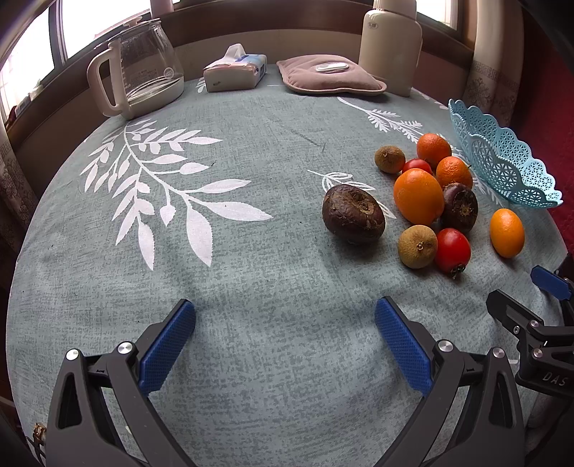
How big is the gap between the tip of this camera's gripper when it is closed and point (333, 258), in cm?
3.7

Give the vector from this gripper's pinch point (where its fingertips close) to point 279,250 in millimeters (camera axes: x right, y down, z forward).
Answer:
(-3, -27, 4)

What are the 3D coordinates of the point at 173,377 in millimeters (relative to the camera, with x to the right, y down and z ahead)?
(-57, 72, 87)

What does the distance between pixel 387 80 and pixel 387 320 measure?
0.440m

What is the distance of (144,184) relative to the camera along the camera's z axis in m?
0.176

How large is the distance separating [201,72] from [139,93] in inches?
8.78

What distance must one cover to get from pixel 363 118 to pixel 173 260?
26.3cm

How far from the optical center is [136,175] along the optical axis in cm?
18.5

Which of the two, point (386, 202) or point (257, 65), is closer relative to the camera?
point (386, 202)

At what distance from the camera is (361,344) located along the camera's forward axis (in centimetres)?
9.7

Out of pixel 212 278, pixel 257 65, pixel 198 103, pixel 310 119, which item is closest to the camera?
pixel 212 278

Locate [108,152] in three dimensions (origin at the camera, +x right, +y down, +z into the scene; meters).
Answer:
(-0.247, -0.120, 0.219)

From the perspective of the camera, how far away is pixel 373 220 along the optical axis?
12.4 cm

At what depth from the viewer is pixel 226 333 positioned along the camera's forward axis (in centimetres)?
10.3

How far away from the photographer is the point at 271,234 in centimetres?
14.2

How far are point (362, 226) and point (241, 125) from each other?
0.189 metres

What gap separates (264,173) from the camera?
0.579 feet

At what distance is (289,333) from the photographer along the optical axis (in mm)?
103

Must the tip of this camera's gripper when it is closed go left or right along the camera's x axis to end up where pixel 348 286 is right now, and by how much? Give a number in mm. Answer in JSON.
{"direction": "right", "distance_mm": 36}

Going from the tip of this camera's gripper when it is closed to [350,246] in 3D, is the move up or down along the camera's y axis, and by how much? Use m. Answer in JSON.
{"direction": "up", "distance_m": 0.029}

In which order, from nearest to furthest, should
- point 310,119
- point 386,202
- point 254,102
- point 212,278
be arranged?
1. point 212,278
2. point 386,202
3. point 310,119
4. point 254,102

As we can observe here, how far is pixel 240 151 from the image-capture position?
19.7 cm

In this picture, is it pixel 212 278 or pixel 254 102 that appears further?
pixel 254 102

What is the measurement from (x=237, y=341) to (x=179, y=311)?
3.2 cm

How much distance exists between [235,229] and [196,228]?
2.9cm

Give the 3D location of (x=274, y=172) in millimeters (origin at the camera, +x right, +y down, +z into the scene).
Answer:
(-8, -54, 177)
